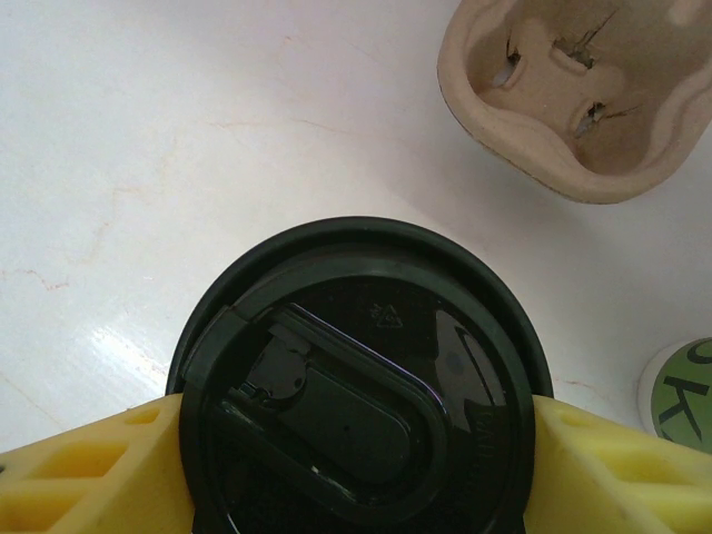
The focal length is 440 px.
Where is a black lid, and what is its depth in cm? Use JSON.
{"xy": [359, 367], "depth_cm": 8.4}
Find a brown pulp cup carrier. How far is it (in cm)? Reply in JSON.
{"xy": [590, 94], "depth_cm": 21.4}
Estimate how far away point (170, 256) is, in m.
0.220
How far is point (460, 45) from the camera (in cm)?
17.1
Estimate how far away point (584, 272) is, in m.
0.219
